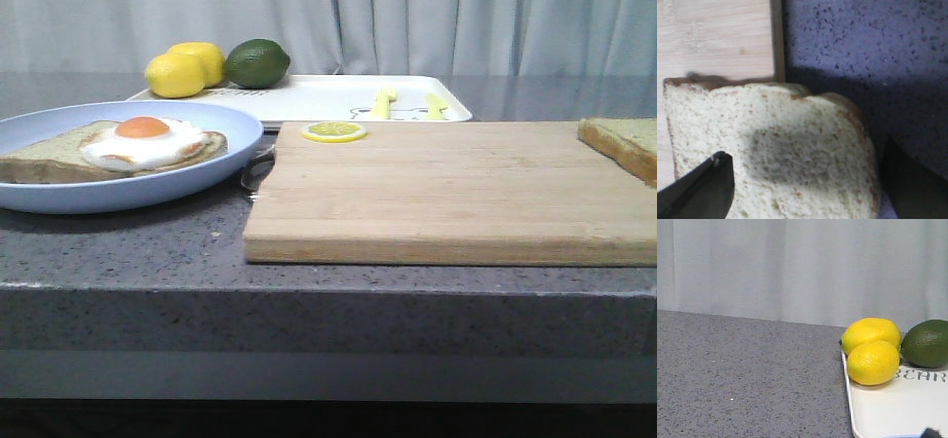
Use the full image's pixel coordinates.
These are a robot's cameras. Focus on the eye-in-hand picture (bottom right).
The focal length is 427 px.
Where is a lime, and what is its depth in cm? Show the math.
Location: (932, 342)
Opposite edges: (932, 320), (932, 368)
Apparent size = 368 - 320 = 48 px
Actual size ≈ 6.7 cm
Depth = focal length × actual size / apparent size = 427 × 6.7 / 48 = 59.6 cm
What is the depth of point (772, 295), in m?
0.741
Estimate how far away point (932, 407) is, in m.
0.521
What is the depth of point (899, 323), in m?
0.755
